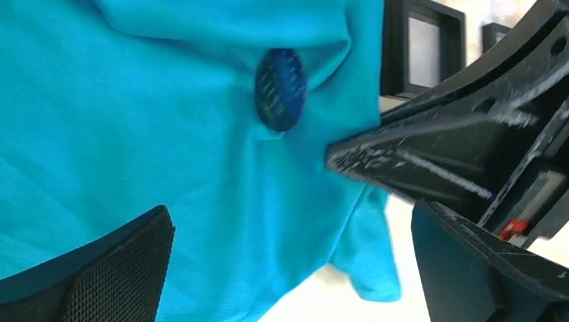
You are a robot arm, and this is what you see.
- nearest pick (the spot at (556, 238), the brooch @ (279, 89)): brooch @ (279, 89)
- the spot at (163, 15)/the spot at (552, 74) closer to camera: spot at (552, 74)
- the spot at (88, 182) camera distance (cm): 19.8
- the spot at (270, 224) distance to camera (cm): 24.9
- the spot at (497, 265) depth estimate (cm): 9.0
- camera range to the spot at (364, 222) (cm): 24.3
